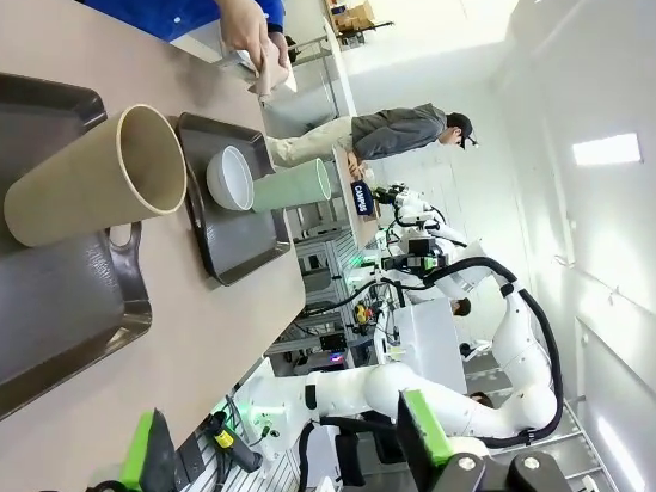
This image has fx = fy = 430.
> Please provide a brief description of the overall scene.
The image, which appears turned on its side, shows a table with dark trays, cups and a small white bowl. A person in blue is handling something at the table's edge, while another person wearing a cap stands farther away. White robotic arms with black cables occupy a bright room with white walls.
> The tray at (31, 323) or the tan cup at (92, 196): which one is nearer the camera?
the tan cup
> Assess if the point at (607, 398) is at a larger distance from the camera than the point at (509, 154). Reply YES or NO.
NO
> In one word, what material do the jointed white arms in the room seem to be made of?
Metal
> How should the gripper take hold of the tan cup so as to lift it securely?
Grasp it gently around its sides.
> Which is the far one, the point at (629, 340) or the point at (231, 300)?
the point at (629, 340)
